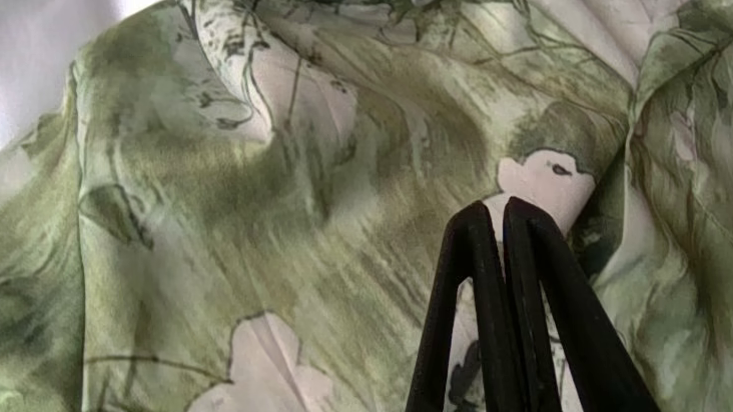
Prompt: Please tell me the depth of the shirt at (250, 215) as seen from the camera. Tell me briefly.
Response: Looks like 19.9 cm.

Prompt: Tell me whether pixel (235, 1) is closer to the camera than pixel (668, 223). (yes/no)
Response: Yes

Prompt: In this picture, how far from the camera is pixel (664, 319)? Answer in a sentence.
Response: I'd estimate 25.5 cm.

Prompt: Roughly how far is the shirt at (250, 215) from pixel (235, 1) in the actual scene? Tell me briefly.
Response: Straight line: 6.8 cm.

